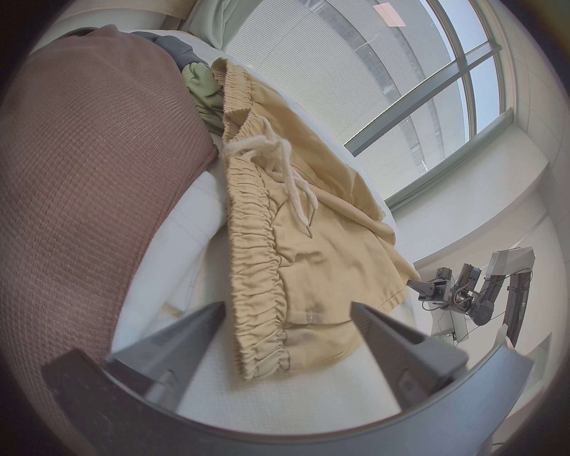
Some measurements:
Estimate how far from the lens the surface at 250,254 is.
About 8 centimeters.
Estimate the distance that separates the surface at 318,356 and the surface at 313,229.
That's roughly 12 centimeters.
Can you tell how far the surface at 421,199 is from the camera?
Maybe 155 centimeters.
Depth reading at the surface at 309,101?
It's roughly 95 centimeters from the lens.
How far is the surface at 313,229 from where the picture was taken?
About 16 centimeters.
